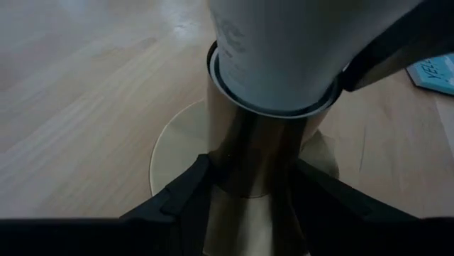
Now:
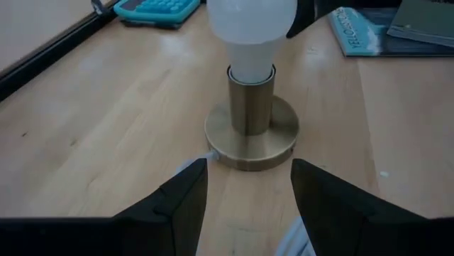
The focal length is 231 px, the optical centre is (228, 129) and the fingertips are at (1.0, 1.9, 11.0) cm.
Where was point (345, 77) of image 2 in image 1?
[420, 120]
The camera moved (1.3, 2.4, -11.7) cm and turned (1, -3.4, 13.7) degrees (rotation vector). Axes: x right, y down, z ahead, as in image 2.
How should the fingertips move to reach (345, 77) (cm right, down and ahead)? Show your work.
Match in image 1: (420, 120)
Lens distortion: small
Without the rotation = (420, 120) rotated by (-1, 3.4, -13.7) degrees = (436, 74)
Disparity in x = 436 - 345 = 91 px
Pixels from centre = 436 - 228 = 208 px
Depth = (focal length * move right - pixels from centre * move ahead) / disparity = (231 * 1.3 - 208 * (-11.7)) / 91 = (300.3 - (-2433.6)) / 91 = 2733.9 / 91 = 30.0 cm
Right of the camera = (x - centre x) * depth / focal length = (345 - 228) * 30.0 / 231 = 15.2 cm
Down from the camera = (y - centre y) * depth / focal length = (77 - 129) * 30.0 / 231 = -6.8 cm
Offset = (right, down, depth) - fingertips = (15.2, -6.8, 30.0) - (1.0, 1.9, 11.0) = (14.2, -8.7, 19.0) cm
Between the fingers? no
